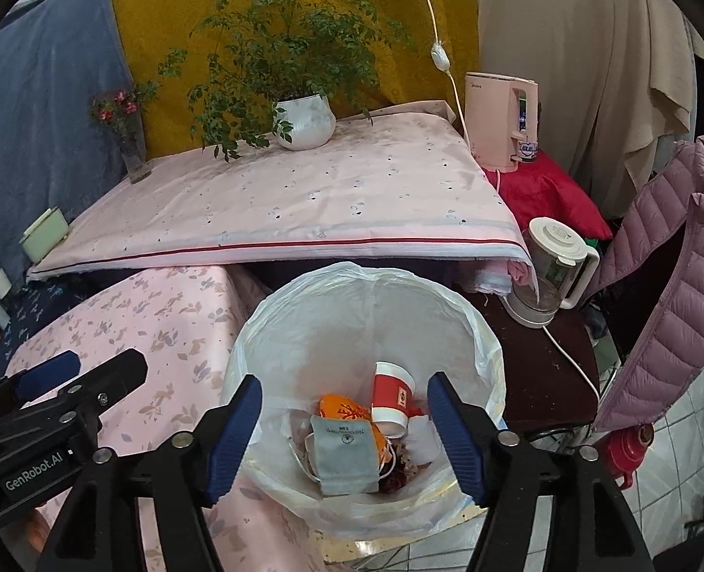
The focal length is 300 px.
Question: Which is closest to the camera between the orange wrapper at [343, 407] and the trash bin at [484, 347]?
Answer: The trash bin

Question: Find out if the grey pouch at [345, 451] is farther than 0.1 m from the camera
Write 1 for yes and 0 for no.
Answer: 1

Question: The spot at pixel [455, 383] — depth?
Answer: 0.31 m

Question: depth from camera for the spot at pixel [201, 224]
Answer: 0.44 m

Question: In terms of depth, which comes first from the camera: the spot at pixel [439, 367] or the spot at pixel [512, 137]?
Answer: The spot at pixel [439, 367]

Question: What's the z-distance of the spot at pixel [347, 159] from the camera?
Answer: 0.58 m

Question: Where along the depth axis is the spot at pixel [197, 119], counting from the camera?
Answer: 0.52 m

